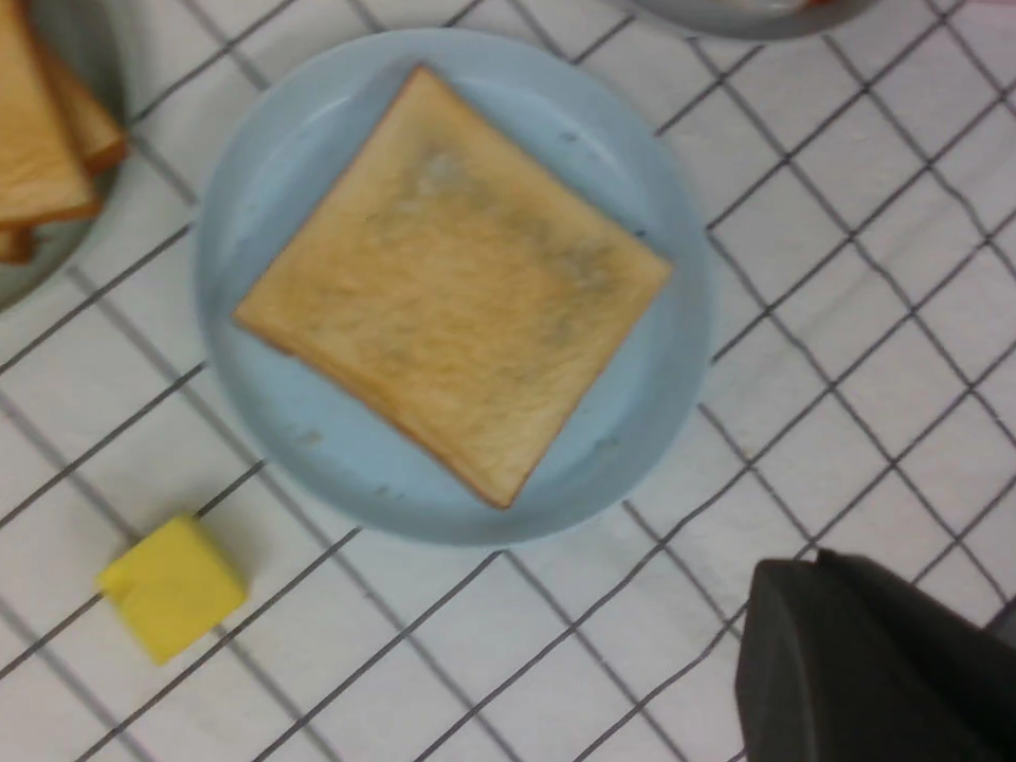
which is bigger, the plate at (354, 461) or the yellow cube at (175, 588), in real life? The plate
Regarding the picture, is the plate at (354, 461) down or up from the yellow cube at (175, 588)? Up
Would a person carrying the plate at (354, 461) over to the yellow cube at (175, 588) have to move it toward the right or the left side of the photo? Left
